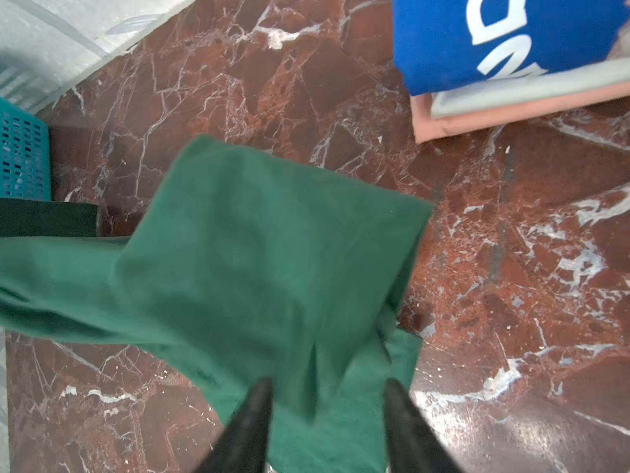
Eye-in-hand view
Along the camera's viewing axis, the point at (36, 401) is 19.2 in out.
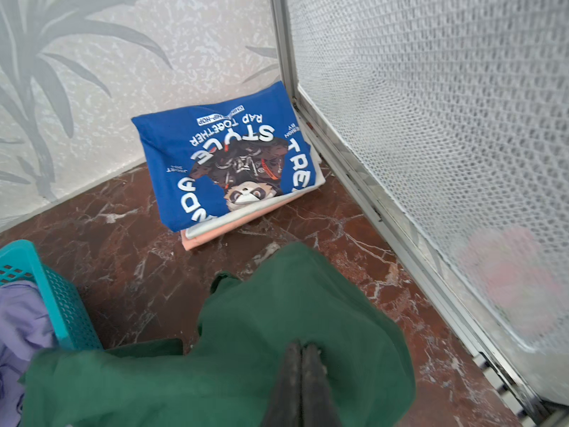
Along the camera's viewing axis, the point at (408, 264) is 15.5 in out.
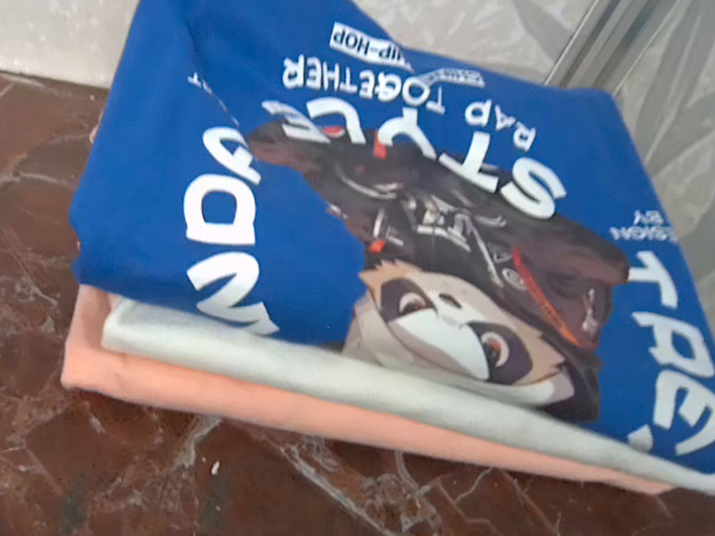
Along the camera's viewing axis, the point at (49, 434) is 8.6 in out.
